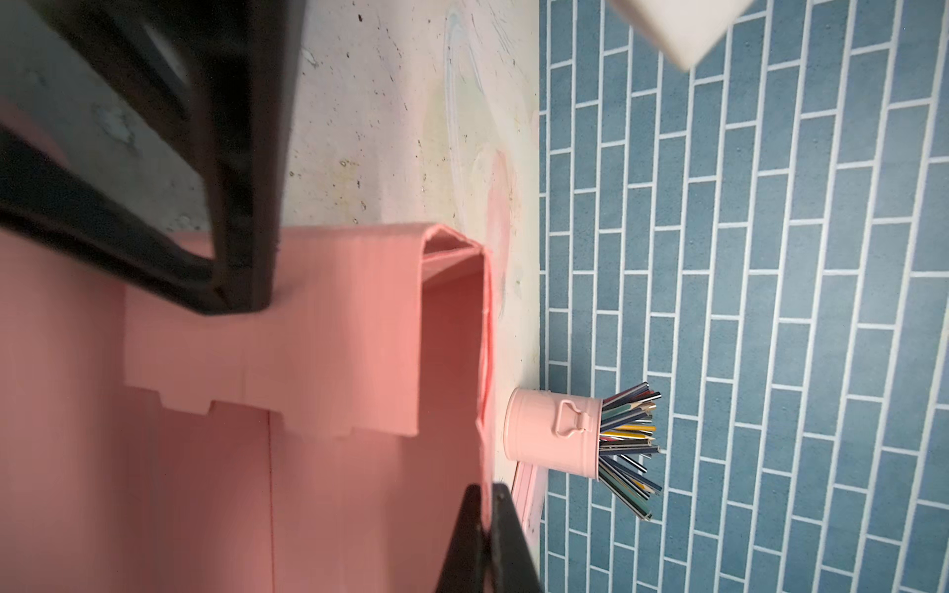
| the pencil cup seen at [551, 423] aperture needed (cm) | 11.3 |
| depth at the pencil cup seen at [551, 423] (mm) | 411 |
